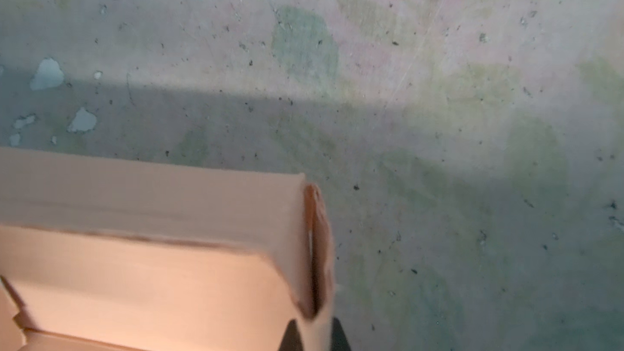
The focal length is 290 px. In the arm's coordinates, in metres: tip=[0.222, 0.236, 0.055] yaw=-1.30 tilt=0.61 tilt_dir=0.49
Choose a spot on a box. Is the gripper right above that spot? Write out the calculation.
Box: at (25, 318)
Spot straight below the gripper: (322, 294)
Gap right in the image ≈ -0.141 m
Gap up in the image ≈ -0.010 m
Image right, in the arm's axes = (cos(yaw), sin(yaw)) = (cos(-1.30), sin(-1.30)) = (0.267, -0.964)
Image up, in the arm's axes = (-sin(yaw), cos(yaw)) = (0.964, 0.267)
Move = gap right × image right + gap up × image up = -0.141 × (0.267, -0.964) + (-0.010) × (0.964, 0.267) = (-0.047, 0.133) m
New position = tip + move = (0.222, 0.236) + (-0.047, 0.133) = (0.175, 0.369) m
Distance to move = √((-0.047)² + 0.133²) = 0.141 m
Lined up (within 0.02 m)? 0.141 ≥ 0.02, so no
